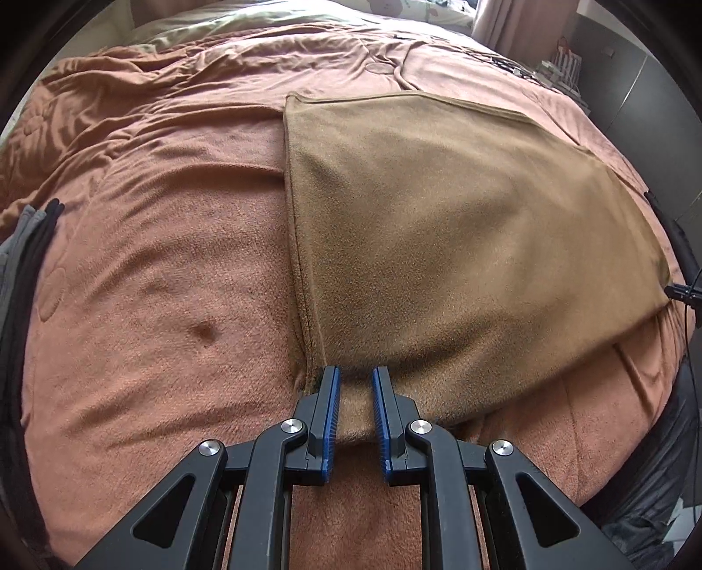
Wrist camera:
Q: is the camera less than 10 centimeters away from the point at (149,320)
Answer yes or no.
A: No
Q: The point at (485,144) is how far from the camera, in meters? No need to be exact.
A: Roughly 0.22 meters
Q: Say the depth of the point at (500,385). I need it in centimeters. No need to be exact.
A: Roughly 12 centimeters
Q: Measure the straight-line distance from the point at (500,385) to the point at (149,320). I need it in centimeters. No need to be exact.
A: Roughly 20 centimeters
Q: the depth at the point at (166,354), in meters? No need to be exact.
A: Roughly 0.12 meters
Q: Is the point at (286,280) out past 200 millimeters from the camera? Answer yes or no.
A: No
